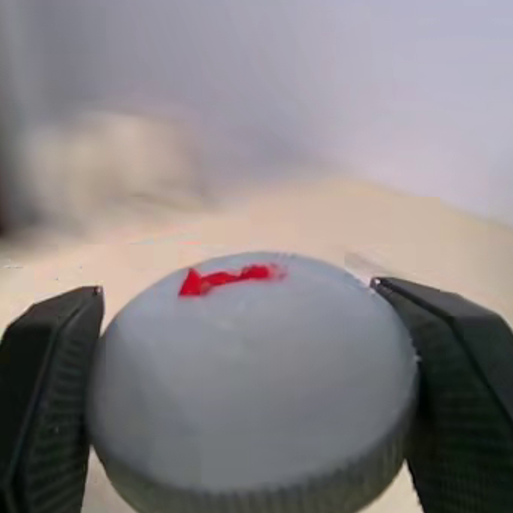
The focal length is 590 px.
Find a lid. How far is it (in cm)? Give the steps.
Location: (249, 410)
Edges: (90, 398), (415, 398)
Size in pixels = 415 - 90 = 325 px
Actual size ≈ 4.3 cm
Depth = focal length · actual size / size in pixels = 590 · 4.3 / 325 = 7.8 cm
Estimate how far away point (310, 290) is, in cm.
8.8
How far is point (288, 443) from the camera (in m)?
0.070
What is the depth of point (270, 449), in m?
0.070
